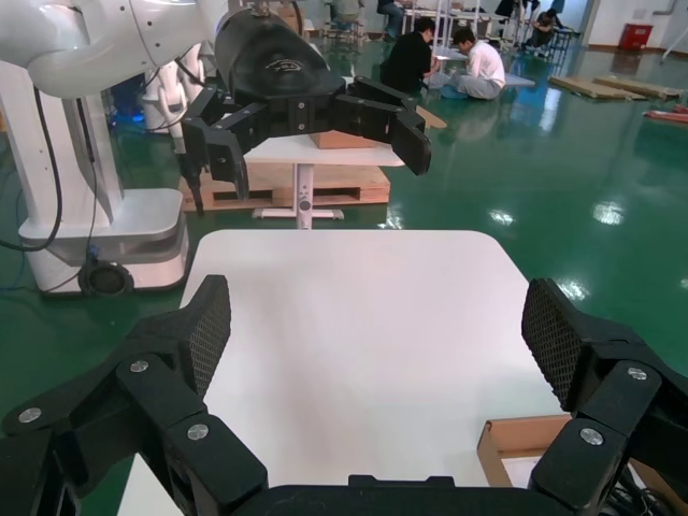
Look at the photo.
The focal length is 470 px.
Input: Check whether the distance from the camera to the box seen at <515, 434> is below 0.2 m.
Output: nope
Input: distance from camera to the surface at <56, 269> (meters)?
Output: Approximately 1.661 m.
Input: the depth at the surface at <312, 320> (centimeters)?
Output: 69.4 cm from the camera.
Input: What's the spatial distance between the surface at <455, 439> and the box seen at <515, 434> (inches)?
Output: About 2.7 in apart.
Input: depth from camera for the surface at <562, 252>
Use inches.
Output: 90.3 in, roughly.
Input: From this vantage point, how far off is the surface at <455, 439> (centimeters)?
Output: Depth: 52.3 cm.
